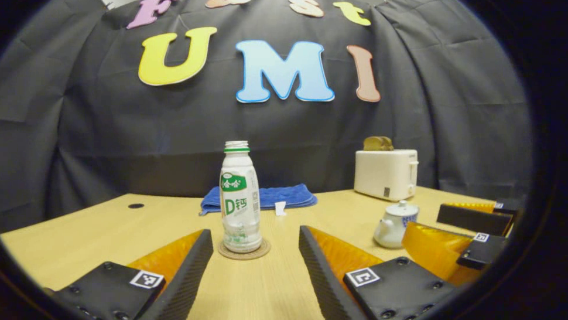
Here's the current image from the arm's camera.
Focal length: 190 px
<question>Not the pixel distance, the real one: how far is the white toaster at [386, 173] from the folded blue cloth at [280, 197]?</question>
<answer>Somewhere around 0.336 m.</answer>
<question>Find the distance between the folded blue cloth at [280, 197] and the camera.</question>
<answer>Close to 0.574 m.</answer>
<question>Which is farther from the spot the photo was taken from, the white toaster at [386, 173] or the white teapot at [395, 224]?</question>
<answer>The white toaster lies farther out.</answer>
